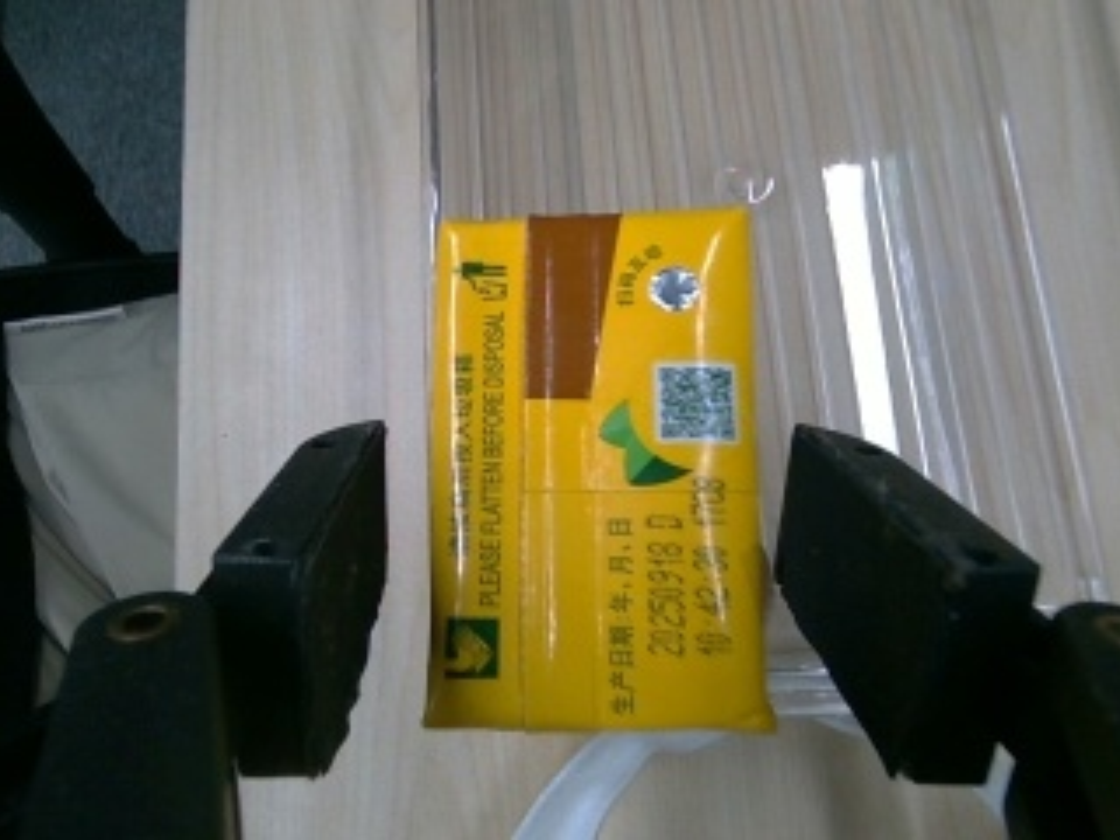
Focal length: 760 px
(1) Measure longest side of the carton.
a) 22.5 cm
b) 6.2 cm
c) 14.6 cm
d) 9.5 cm
Solution: b) 6.2 cm
(2) open gripper how much for the carton?
a) 3.8 cm
b) 10.4 cm
c) 17.1 cm
d) 6.3 cm
Solution: a) 3.8 cm
(3) Distance of the carton from the lens?
a) 8.9 cm
b) 15.3 cm
c) 45.2 cm
d) 26.3 cm
Solution: a) 8.9 cm
